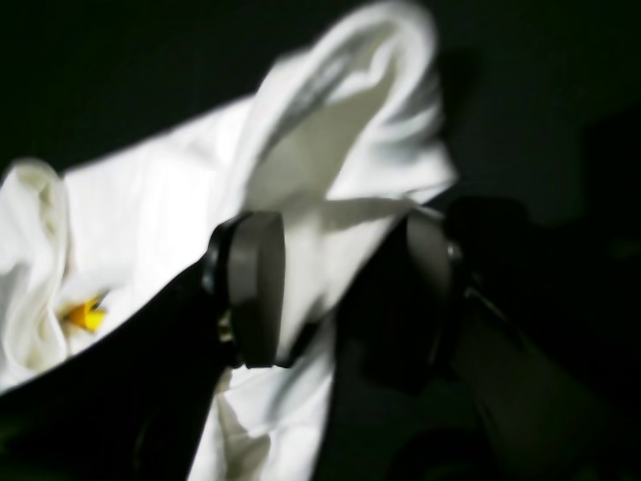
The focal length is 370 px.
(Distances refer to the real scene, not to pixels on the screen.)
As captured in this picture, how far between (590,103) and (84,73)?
0.34 metres

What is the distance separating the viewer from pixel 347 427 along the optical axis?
0.517ft

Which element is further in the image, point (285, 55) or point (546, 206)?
point (285, 55)

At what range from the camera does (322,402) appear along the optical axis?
0.518 ft

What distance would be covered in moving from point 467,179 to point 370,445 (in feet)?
0.38

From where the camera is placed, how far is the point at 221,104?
0.22m

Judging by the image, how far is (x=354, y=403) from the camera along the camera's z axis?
157mm

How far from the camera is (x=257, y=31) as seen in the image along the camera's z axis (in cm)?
20.8

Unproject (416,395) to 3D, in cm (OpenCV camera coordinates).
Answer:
(3.9, 6.3, 14.6)

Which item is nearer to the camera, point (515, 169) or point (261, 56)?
point (515, 169)

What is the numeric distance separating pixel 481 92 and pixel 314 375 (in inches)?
5.33

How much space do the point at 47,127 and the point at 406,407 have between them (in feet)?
1.15

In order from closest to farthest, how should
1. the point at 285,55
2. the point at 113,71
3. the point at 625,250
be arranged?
the point at 625,250 < the point at 285,55 < the point at 113,71

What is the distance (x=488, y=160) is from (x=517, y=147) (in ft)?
0.04

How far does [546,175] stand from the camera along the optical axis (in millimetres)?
129

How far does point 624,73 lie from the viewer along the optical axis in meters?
0.12

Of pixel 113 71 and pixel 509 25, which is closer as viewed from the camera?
pixel 509 25

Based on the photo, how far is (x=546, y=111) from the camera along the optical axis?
0.429 feet

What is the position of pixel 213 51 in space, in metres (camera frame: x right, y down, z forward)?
(-0.064, -0.114, 0.224)

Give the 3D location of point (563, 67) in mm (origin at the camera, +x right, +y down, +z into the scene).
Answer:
(90, -64, 130)

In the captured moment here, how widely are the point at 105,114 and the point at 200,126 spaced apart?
0.368 feet

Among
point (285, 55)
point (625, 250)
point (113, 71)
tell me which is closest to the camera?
point (625, 250)

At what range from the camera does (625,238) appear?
0.12m
